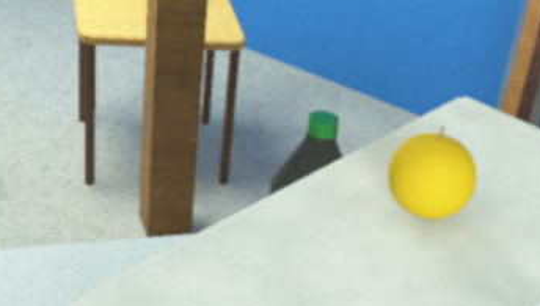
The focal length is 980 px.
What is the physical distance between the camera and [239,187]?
298.6 centimetres

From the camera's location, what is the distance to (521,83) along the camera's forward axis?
276.5 centimetres

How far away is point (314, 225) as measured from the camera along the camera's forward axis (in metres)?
0.69

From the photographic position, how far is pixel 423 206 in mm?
689

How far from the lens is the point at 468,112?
0.89m

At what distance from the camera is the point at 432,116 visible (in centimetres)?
86.8
